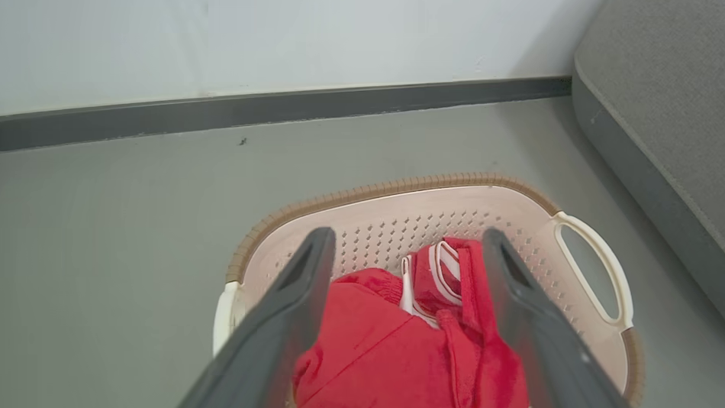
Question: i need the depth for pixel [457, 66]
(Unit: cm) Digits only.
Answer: 55.5

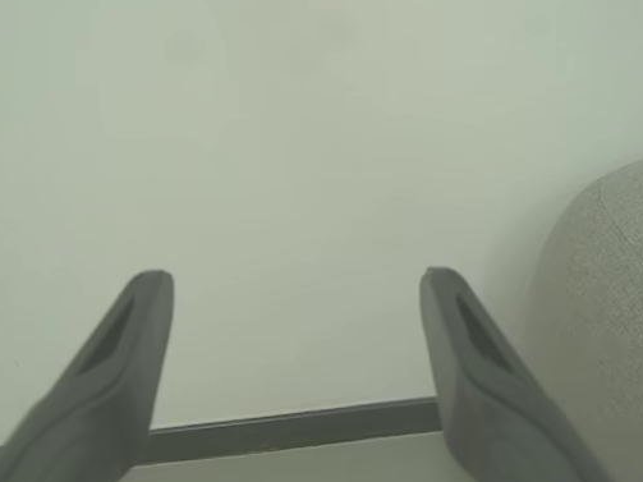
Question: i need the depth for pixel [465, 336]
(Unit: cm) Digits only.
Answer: 8.9

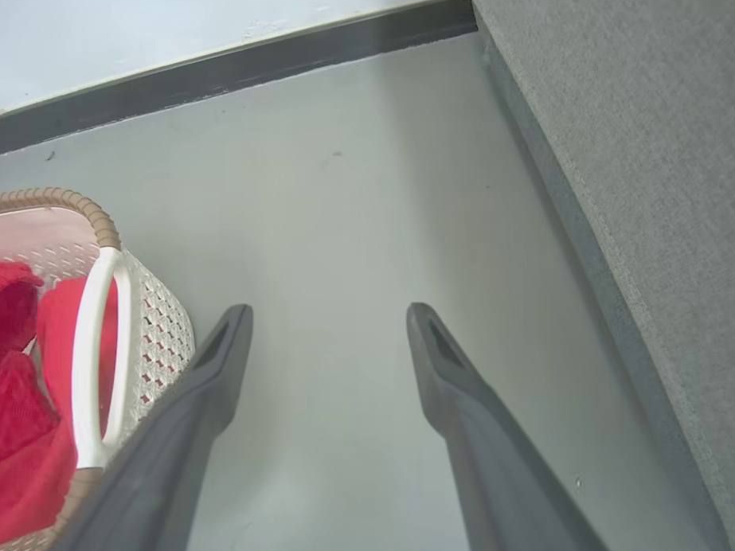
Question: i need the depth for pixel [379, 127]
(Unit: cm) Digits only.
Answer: 41.0

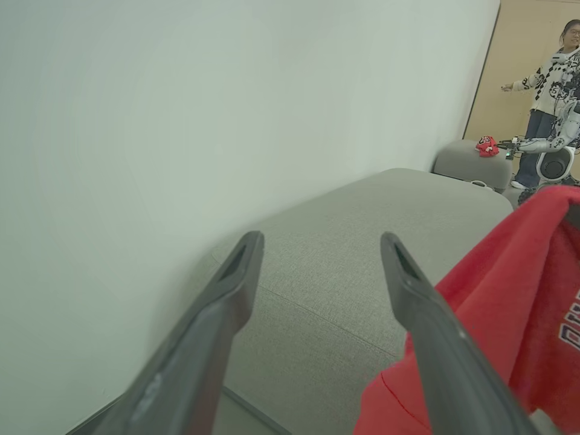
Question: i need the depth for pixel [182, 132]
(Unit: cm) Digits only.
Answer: 48.9

